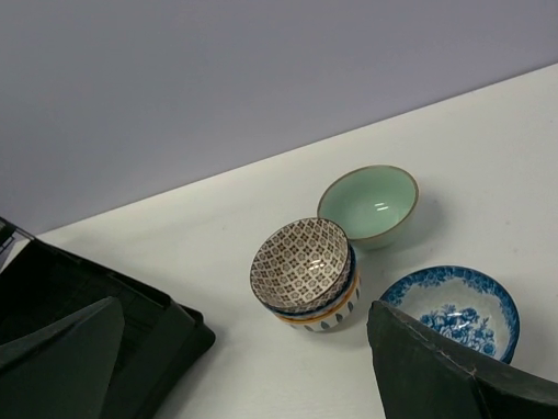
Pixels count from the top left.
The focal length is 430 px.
Query: left or right: which way does the mint green bowl seen at <372, 201> go to reach the blue-and-white bowl seen at <459, 302>?
Result: Right.
Query: The mint green bowl seen at <372, 201> is the goal: which vertical direction on screen gets the blue-and-white bowl seen at <459, 302> there?
Result: Up.
